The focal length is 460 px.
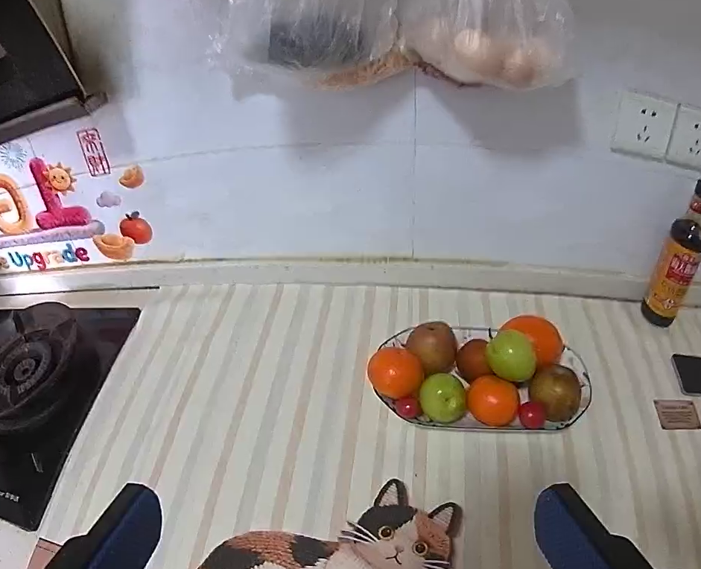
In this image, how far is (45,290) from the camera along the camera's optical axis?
2.562 ft

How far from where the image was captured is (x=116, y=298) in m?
0.741

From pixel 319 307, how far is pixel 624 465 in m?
0.479

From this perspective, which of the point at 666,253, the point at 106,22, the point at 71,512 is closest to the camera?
the point at 71,512

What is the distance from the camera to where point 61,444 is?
1.653 ft

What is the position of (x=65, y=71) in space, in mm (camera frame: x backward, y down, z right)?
(-429, -271, -336)

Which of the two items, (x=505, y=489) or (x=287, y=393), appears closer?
(x=505, y=489)

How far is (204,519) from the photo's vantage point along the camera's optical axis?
428mm

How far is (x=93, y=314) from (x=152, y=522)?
2.400ft

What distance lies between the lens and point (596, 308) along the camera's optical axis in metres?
0.652

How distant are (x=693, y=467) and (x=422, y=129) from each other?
1.822 ft

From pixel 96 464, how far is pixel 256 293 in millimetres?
361

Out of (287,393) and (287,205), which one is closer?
(287,393)

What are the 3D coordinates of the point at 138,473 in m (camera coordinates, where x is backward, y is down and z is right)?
(-0.474, 0.221, -0.259)

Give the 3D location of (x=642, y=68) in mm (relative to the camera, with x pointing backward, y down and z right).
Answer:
(-445, -289, 363)

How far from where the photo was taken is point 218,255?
0.723m

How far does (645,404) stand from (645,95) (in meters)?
0.408

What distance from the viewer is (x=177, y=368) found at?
0.604m

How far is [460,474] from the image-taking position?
1.506 feet

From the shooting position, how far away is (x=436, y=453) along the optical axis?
0.482 m

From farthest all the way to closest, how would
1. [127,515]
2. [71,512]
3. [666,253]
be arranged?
[666,253] > [71,512] > [127,515]

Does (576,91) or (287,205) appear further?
(287,205)

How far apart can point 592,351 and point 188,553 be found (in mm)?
587
